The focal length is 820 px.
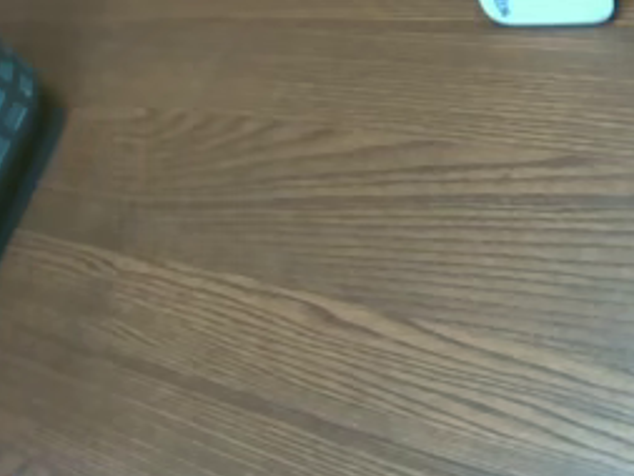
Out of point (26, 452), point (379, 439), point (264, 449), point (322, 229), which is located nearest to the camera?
point (379, 439)

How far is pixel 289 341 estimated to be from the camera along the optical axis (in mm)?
534

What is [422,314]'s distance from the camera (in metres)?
0.493

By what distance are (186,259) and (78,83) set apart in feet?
0.779

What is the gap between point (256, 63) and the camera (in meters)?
0.648

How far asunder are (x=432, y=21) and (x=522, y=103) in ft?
0.345

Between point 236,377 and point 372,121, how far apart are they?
19.6 cm

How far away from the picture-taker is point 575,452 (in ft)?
1.364

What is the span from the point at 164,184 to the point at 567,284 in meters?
0.331

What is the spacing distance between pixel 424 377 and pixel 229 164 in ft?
0.776

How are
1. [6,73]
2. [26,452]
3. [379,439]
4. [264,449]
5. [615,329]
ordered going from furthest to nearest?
1. [6,73]
2. [26,452]
3. [264,449]
4. [379,439]
5. [615,329]

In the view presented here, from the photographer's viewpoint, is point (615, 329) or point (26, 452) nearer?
point (615, 329)

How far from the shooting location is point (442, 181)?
1.707ft

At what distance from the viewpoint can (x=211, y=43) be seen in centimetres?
68.3

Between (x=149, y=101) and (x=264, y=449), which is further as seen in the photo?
(x=149, y=101)

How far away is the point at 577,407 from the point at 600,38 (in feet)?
0.769

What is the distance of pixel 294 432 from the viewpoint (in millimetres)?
508

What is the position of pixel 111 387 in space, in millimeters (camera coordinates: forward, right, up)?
(598, -142, -105)

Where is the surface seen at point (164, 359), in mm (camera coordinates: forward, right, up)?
(583, -103, -84)

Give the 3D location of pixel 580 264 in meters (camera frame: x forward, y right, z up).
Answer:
(0.452, 0.151, -0.015)

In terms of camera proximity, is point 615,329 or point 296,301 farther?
point 296,301

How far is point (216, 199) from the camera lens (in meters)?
0.614

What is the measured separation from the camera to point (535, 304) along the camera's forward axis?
457 millimetres
